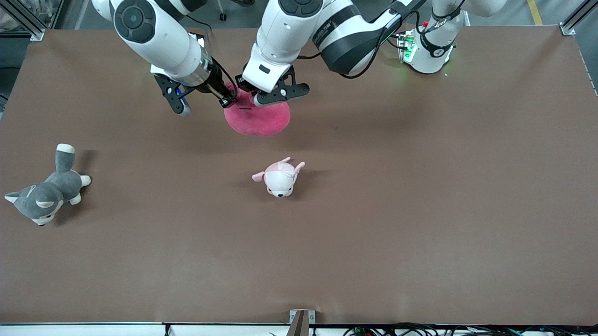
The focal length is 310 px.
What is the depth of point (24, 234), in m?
1.062
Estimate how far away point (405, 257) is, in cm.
102.3
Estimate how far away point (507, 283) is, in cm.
98.9
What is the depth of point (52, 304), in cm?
97.9
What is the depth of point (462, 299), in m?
0.975
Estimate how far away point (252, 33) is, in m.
1.363
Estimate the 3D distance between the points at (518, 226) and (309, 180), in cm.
73.1
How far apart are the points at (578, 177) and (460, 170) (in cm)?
41.0
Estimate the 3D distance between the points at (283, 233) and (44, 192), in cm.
77.3
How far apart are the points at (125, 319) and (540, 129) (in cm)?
161.5
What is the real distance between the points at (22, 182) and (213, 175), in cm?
70.2
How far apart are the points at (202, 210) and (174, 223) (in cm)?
10.3
